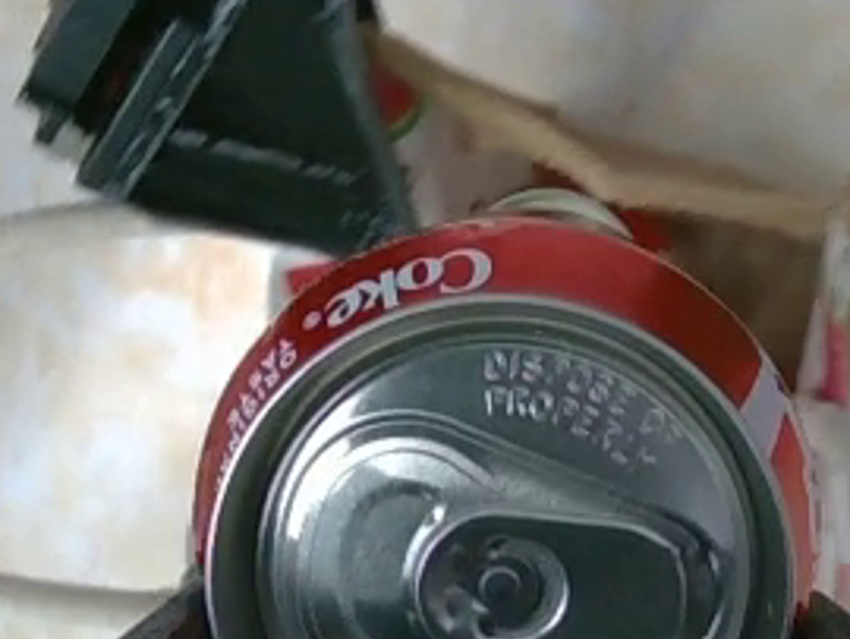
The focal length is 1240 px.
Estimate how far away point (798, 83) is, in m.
0.419
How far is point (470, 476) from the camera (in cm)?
11.6
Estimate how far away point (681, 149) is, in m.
0.430
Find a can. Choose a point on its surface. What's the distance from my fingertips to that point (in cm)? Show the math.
Where the fingertips would meet: at (525, 590), depth ≈ 14.9 cm
Can: at (505, 498), depth ≈ 11.7 cm
Forward = object depth - fingertip depth = 11.7 - 14.9 = -3.2 cm
Right of the fingertips ≈ -0.1 cm
Down from the fingertips ≈ -1.3 cm
Straight-line distance = √(forward² + right² + down²) = √((-3.2)² + (-0.1)² + (-1.3)²) = 3.5 cm
